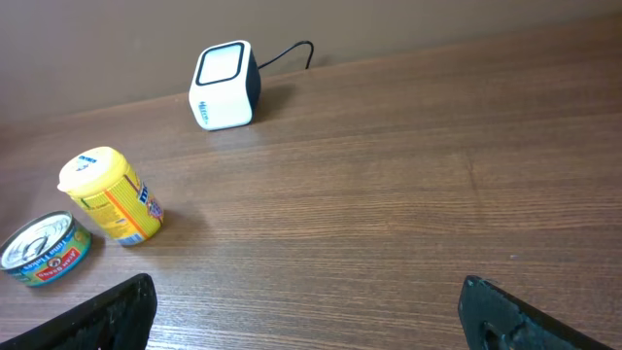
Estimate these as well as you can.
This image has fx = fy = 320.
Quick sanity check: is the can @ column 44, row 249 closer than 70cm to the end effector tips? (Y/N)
Y.

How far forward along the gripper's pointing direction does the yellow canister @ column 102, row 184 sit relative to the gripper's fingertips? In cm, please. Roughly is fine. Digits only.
17

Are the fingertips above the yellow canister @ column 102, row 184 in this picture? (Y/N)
N.

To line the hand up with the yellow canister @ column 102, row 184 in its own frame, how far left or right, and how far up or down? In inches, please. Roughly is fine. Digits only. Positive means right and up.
(-7, -2)

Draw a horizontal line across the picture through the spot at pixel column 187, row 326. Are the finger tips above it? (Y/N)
Y.

